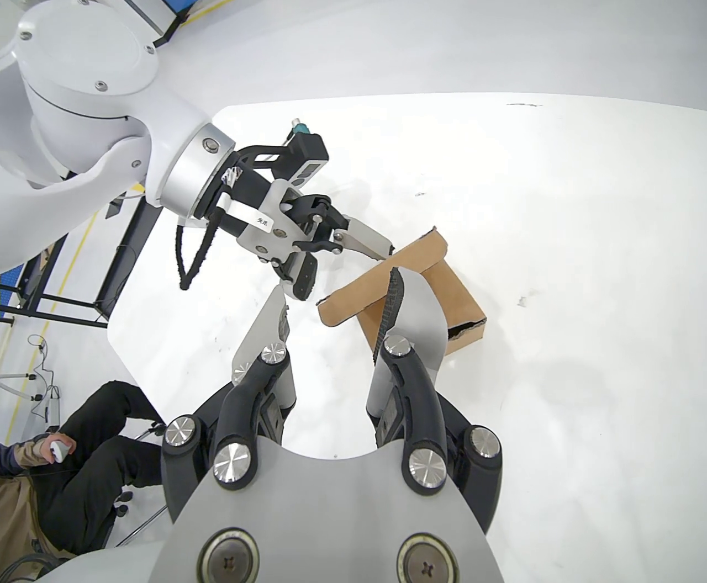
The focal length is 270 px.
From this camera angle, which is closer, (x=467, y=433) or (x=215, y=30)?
(x=467, y=433)

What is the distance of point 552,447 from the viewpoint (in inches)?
7.63

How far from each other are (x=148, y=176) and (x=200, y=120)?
0.176 feet

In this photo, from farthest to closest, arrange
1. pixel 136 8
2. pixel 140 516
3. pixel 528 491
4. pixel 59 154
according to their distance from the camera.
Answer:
pixel 136 8 > pixel 140 516 > pixel 528 491 > pixel 59 154

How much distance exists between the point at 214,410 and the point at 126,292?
0.655 m

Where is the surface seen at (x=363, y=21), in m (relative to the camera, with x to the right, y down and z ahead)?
(0.180, -1.497, 1.381)

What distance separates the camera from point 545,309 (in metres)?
0.221

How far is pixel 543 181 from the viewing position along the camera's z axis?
0.813 ft

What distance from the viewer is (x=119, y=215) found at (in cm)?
203.2

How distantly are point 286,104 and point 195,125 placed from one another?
38.5 cm

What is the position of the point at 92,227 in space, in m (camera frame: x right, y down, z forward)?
(-2.059, -0.523, 2.248)

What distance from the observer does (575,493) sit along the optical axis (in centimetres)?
17.8

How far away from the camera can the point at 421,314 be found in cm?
9.6

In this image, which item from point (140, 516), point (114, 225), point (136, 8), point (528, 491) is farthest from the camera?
point (136, 8)

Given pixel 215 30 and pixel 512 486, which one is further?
pixel 215 30

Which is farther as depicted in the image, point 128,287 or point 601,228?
point 128,287

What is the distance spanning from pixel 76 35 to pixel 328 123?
336 mm

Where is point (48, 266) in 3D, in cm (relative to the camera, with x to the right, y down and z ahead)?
(-103.4, -7.7, 93.8)

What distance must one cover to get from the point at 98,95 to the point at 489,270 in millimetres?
322

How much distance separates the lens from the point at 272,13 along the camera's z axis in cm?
188.2

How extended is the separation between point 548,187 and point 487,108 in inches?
5.11

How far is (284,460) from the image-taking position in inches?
2.38

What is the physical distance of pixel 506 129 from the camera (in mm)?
279
